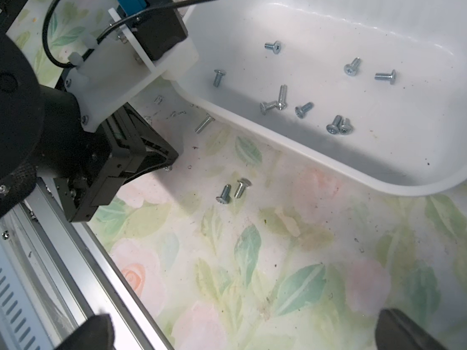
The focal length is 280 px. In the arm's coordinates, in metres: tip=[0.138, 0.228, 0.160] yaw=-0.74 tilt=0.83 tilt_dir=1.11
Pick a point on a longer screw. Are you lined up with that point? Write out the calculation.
Longer screw: pixel (332, 127)
Going straight down, the gripper lands at: (290, 287)
Gap right in the picture ≈ 0.044 m
Gap up in the picture ≈ 0.125 m
Picture right, in the arm's axes = (cos(yaw), sin(yaw)) = (cos(-0.74), sin(-0.74)) = (0.738, -0.674)
Picture up, in the arm's axes = (-sin(yaw), cos(yaw)) = (0.674, 0.738)
Move = gap right × picture right + gap up × picture up = 0.044 × (0.738, -0.674) + 0.125 × (0.674, 0.738) = (0.117, 0.063) m
Target = tip + move = (0.138, 0.228) + (0.117, 0.063) = (0.255, 0.291) m
Distance to move = √(0.117² + 0.063²) = 0.133 m
Lined up (within 0.02 m)? 0.133 ≥ 0.02, so no
